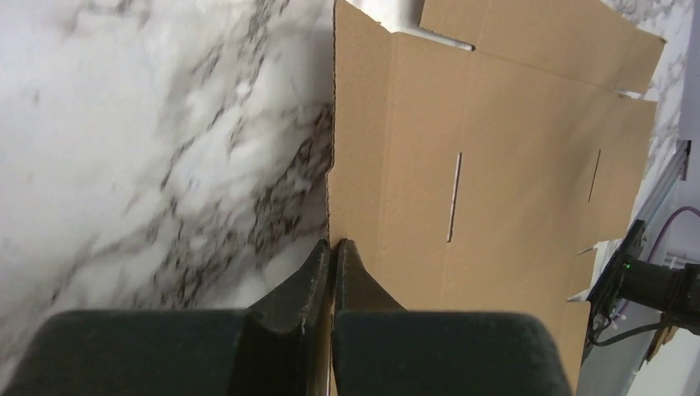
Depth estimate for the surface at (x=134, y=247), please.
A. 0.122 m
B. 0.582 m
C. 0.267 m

A

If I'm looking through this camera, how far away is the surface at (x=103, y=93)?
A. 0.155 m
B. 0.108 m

B

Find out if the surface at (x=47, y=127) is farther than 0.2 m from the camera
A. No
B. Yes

A

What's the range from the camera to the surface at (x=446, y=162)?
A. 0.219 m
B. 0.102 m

A

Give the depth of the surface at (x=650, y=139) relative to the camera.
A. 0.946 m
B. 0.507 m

B

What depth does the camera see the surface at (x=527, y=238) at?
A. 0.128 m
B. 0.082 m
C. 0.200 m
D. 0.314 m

D

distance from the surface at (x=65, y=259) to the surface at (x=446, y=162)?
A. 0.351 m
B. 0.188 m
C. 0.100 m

B

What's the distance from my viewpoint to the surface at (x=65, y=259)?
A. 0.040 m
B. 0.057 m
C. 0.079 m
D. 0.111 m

D

